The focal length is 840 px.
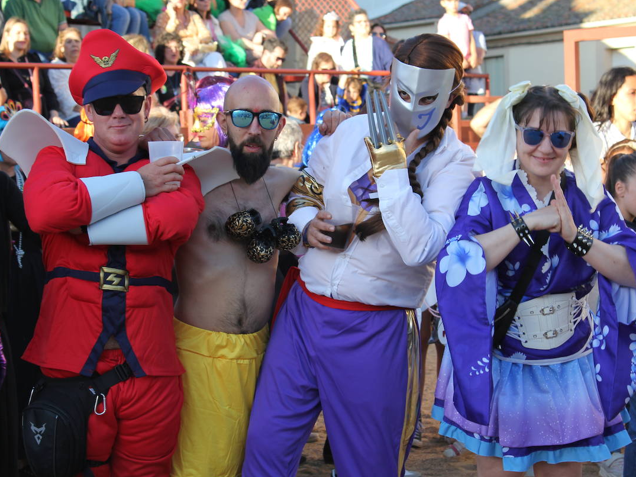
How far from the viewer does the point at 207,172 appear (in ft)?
10.8

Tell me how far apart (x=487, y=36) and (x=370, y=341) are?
69.6ft

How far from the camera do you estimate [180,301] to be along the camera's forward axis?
11.0ft

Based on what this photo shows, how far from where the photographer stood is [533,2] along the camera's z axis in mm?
23482

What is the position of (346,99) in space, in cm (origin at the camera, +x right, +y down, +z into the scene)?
(34, -168, 1016)

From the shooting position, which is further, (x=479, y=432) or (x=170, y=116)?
(x=170, y=116)

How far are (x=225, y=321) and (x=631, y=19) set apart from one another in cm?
2000

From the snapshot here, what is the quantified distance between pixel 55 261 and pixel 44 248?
111 mm

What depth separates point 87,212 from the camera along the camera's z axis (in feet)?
9.09

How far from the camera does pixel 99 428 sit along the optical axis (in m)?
2.89

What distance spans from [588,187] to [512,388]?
749mm

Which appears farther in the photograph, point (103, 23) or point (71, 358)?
point (103, 23)

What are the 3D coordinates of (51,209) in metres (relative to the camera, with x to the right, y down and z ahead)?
(-0.87, -0.10, 2.73)

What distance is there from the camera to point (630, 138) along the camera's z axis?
5628 mm

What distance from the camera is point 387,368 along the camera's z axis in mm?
3160

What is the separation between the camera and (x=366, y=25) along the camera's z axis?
11615 mm

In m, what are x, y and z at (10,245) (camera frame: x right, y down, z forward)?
(-1.40, 0.03, 3.80)

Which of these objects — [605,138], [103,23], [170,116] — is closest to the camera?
[170,116]

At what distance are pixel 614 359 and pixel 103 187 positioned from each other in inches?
73.3

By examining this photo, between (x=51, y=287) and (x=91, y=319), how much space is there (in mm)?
215

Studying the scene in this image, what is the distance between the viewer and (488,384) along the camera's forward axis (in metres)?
2.78

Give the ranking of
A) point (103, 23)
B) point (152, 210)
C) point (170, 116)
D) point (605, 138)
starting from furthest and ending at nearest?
point (103, 23) → point (605, 138) → point (170, 116) → point (152, 210)

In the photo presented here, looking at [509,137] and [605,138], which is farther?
[605,138]
